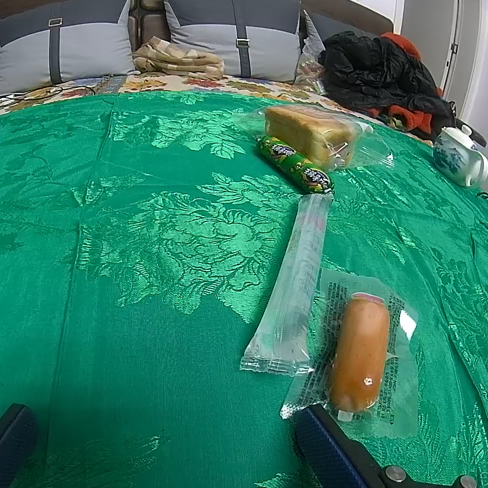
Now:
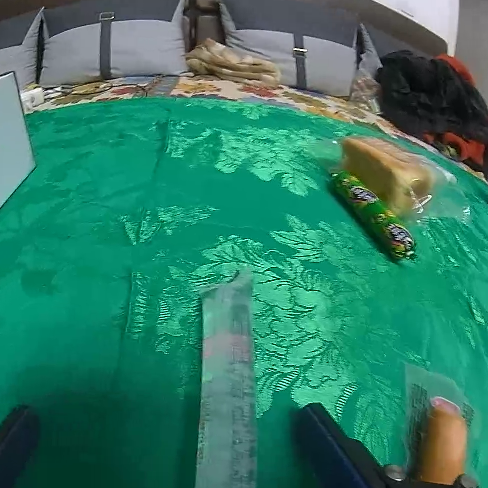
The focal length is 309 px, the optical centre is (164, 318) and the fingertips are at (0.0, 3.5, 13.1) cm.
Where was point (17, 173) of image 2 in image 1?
out of view
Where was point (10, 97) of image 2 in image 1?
out of view
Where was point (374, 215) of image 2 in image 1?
[292, 164]
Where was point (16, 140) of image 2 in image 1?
out of view
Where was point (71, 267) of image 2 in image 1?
[30, 229]
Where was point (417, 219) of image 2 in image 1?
[341, 168]
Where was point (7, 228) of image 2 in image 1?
out of view
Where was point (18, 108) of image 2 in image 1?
out of view
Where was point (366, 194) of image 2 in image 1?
[285, 149]
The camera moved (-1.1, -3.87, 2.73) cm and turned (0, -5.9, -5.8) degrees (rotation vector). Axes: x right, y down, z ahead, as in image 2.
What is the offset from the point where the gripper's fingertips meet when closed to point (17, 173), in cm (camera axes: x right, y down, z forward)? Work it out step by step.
Same point in image 1: out of view, so can't triangulate
Depth by eye ≈ 22.2 cm
Right of the camera ≈ -12.6 cm
Down from the camera ≈ -12.5 cm
From the fingertips = (right, down, depth) − fingertips = (-12.6, -12.5, 22.2) − (0.0, 3.5, 13.1) = (-12.6, -16.0, 9.1) cm
Is that point where the fingertips would close? no
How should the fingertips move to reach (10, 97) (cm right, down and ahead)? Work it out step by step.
Same point in image 1: out of view, so can't triangulate
Depth by eye ≈ 17.9 cm
Right of the camera ≈ -12.5 cm
Down from the camera ≈ -18.0 cm
From the fingertips = (right, down, depth) − fingertips = (-12.5, -18.0, 17.9) − (0.0, 3.5, 13.1) = (-12.5, -21.5, 4.8) cm
Is that point where the fingertips would close? no
